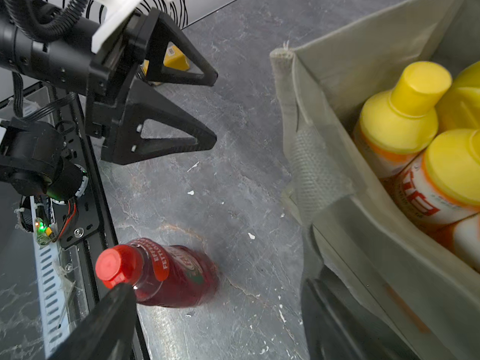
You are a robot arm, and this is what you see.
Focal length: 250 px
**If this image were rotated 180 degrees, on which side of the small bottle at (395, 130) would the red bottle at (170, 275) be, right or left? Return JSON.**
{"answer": "right"}

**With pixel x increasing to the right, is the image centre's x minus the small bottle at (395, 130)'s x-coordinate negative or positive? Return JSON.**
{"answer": "negative"}

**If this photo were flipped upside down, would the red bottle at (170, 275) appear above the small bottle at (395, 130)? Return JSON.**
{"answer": "yes"}

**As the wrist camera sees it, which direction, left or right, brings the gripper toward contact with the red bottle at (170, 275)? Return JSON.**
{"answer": "left"}

